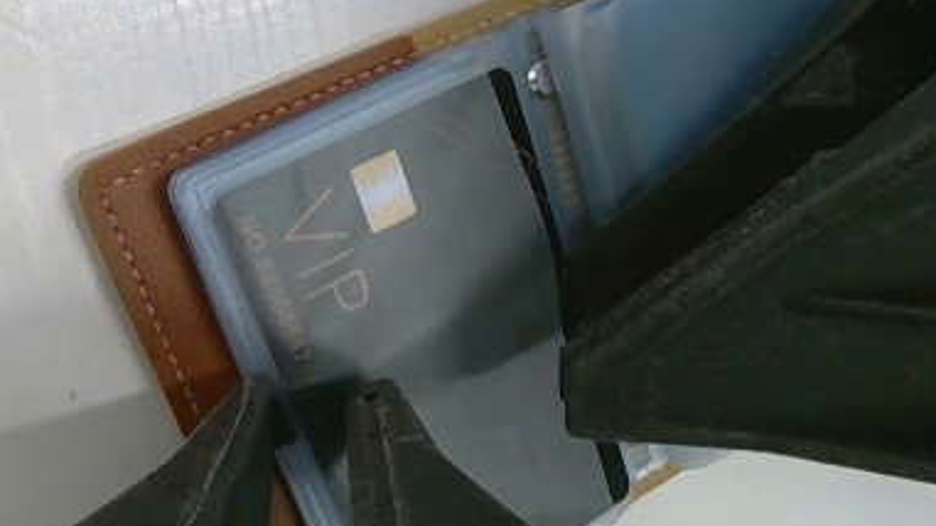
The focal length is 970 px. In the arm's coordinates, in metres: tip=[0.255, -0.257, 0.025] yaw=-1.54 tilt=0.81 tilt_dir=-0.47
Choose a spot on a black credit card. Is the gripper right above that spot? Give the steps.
Black credit card: at (416, 281)
Where the gripper would land: (306, 392)
Offset right in the image ~ 0.019 m
Offset up in the image ~ 0.016 m
Image right, in the arm's axes = (cos(yaw), sin(yaw)) = (cos(-1.54), sin(-1.54)) = (0.031, -1.000)
Image up, in the arm's axes = (-sin(yaw), cos(yaw)) = (1.000, 0.031)
Move = offset right * image right + offset up * image up = 0.019 * (0.031, -1.000) + 0.016 * (1.000, 0.031) = (0.017, -0.019) m
New position = tip + move = (0.255, -0.257) + (0.017, -0.019) = (0.272, -0.276) m
Length of the move = sqrt(0.017**2 + (-0.019)**2) = 0.025 m
Lined up (within 0.02 m)? 0.025 >= 0.02, so no
